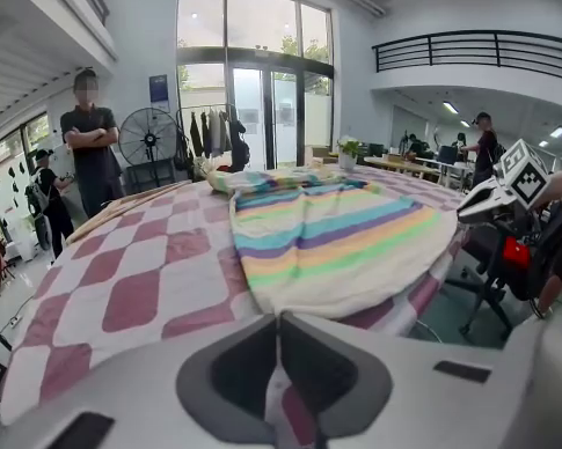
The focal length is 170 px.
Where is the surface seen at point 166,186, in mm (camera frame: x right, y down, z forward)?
(-398, -134, 536)

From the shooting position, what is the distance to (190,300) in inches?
5.78

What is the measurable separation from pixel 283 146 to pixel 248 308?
164.25 inches

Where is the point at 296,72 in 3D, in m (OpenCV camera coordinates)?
(0.358, -3.411, 3.202)

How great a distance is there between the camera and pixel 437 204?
379mm

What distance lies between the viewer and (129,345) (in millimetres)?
97

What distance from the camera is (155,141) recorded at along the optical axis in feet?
6.003

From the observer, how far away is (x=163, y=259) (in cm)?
20.2

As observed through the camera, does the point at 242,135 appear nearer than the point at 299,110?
Yes

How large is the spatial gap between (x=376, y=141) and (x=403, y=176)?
5.168 m

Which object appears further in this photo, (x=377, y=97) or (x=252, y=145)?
(x=377, y=97)

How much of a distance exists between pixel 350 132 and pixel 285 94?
75.80 inches

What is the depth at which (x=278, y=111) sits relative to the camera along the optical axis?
136.95 inches

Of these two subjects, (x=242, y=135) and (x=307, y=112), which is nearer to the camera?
(x=242, y=135)

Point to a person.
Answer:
(89, 154)

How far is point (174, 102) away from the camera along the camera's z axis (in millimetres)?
2282

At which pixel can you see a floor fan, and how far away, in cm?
(150,138), 175.4 cm

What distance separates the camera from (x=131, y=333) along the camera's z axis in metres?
0.107

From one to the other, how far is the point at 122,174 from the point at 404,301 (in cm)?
326.1
